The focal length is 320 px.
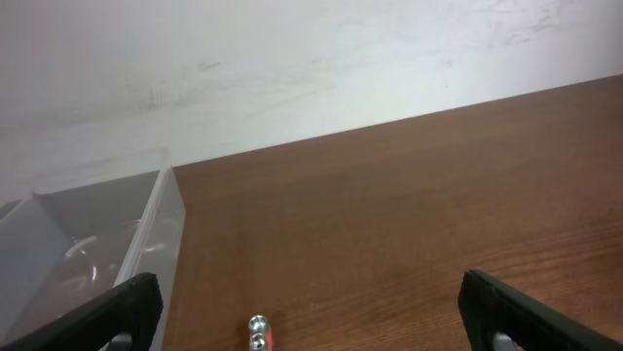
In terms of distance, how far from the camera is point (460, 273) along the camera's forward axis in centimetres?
30.3

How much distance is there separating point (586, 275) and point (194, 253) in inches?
15.92

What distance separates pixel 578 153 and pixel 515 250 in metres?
0.252

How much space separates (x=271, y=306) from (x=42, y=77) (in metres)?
0.537

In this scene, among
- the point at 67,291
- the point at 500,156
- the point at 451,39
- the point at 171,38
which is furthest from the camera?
the point at 451,39

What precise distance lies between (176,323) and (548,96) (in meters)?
0.786

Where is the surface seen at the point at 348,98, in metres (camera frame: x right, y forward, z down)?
(0.068, 0.622, -0.152)

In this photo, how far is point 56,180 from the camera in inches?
23.23

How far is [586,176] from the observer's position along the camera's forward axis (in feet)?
1.331

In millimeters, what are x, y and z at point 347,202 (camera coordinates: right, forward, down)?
(46, 434, 36)

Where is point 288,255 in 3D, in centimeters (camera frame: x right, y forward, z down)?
(-2.8, 35.8, 9.0)

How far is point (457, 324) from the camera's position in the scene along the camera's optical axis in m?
0.259

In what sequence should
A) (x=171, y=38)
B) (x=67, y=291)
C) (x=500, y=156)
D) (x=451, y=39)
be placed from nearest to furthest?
(x=67, y=291) < (x=500, y=156) < (x=171, y=38) < (x=451, y=39)

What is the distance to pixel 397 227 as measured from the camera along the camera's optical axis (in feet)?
1.225

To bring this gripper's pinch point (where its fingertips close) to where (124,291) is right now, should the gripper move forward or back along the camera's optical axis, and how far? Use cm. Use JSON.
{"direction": "back", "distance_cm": 1.7}

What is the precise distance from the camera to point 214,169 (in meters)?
0.583

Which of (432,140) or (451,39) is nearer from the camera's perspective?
(432,140)

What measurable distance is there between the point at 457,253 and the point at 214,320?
0.250 metres

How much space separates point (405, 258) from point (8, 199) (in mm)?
720

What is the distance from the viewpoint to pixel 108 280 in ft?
1.192

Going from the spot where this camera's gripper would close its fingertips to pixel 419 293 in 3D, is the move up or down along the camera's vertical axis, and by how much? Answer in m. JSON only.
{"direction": "down", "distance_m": 0.075}

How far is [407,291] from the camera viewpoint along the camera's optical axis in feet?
0.969

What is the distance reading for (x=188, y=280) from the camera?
1.136 feet

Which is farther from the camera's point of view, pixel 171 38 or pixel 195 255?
pixel 171 38

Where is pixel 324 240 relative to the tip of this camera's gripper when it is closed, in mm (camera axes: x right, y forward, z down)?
(14, 277, 41)

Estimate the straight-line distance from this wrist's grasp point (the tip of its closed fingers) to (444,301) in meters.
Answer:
0.232

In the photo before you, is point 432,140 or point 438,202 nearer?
point 438,202
